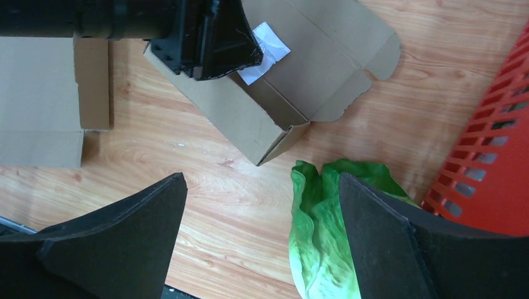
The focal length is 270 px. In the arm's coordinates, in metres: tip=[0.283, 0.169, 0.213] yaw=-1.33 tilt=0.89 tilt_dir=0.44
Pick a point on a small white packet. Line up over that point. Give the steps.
Small white packet: pixel (276, 50)
Where the gripper would land: (296, 160)
Offset right in the image: about -0.022 m
Offset up in the image: about 0.139 m
Image right, in the arm's axes = (cos(yaw), sin(yaw)) = (cos(-1.33), sin(-1.33)) = (0.238, -0.971)
Image up, in the arm's axes = (-sin(yaw), cos(yaw)) = (0.971, 0.238)
Move = offset right * image right + offset up * image up = -0.022 * (0.238, -0.971) + 0.139 * (0.971, 0.238) = (0.130, 0.054) m
Target = tip + move = (0.283, 0.169) + (0.130, 0.054) = (0.413, 0.223) m
Length of the move = sqrt(0.130^2 + 0.054^2) = 0.141 m
Lined up before the move (within 0.02 m)? 0.141 >= 0.02, so no
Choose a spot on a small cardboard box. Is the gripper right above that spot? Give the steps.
Small cardboard box: pixel (342, 42)
Where the gripper would land: (296, 160)
Offset right in the image: about 0.057 m
Offset up in the image: about 0.145 m
Image right, in the arm's axes = (cos(yaw), sin(yaw)) = (cos(-1.33), sin(-1.33)) = (0.238, -0.971)
Image up, in the arm's axes = (-sin(yaw), cos(yaw)) = (0.971, 0.238)
Move = offset right * image right + offset up * image up = 0.057 * (0.238, -0.971) + 0.145 * (0.971, 0.238) = (0.154, -0.021) m
Target = tip + move = (0.283, 0.169) + (0.154, -0.021) = (0.437, 0.148) m
Length of the move = sqrt(0.154^2 + (-0.021)^2) = 0.155 m
Lined up (within 0.02 m)? 0.155 >= 0.02, so no
